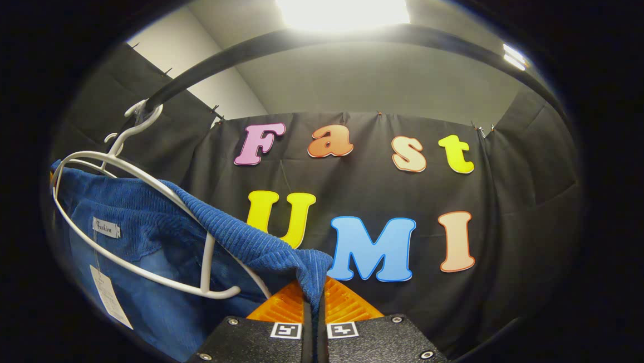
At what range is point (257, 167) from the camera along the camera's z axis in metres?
0.831

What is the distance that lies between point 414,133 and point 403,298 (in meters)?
0.856

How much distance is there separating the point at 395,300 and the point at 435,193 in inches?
19.88

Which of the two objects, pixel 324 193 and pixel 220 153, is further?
pixel 220 153

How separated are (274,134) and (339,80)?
1.548m

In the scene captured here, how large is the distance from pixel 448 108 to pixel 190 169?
115.70 inches

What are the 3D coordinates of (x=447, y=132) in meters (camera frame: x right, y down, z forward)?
(0.713, -0.328, 0.790)

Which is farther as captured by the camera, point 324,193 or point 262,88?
point 262,88

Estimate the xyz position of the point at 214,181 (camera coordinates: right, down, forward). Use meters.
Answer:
(-0.570, -0.009, 0.819)

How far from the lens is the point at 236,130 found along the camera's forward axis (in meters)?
0.983

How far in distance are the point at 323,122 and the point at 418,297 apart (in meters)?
1.019

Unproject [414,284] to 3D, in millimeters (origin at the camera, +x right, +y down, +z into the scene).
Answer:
(340, 407, 470)

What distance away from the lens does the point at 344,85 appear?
1.942 metres

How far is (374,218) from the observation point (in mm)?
638

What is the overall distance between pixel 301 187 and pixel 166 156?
792mm

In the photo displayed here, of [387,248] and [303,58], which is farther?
[303,58]

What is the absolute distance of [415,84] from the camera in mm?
1667

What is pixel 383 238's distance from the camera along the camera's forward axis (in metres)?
0.591

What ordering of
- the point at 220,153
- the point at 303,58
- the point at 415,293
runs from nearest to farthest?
the point at 415,293
the point at 220,153
the point at 303,58

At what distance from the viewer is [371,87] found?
1.892 meters

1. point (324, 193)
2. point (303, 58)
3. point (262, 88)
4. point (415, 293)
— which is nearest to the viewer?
point (415, 293)

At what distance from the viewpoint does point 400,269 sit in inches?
20.39

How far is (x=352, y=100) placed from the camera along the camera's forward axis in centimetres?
216.8
